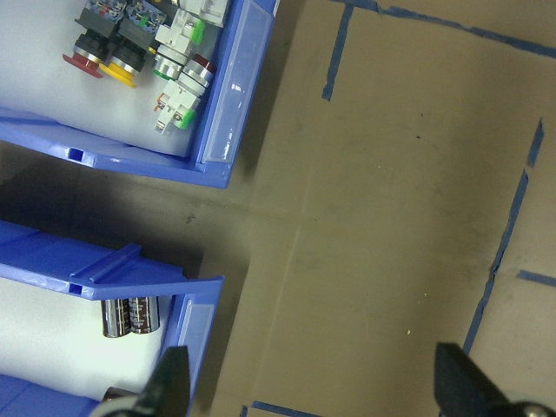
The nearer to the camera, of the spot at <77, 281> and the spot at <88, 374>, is the spot at <77, 281>.
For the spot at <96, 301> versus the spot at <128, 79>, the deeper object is the spot at <96, 301>.
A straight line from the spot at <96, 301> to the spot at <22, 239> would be 10.1 cm long.
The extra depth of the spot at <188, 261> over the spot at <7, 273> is 13.6 cm.
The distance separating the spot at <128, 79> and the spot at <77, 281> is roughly 19.3 cm.
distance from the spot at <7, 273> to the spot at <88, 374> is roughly 18.9 cm
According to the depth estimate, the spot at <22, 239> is 41.5 cm from the camera.
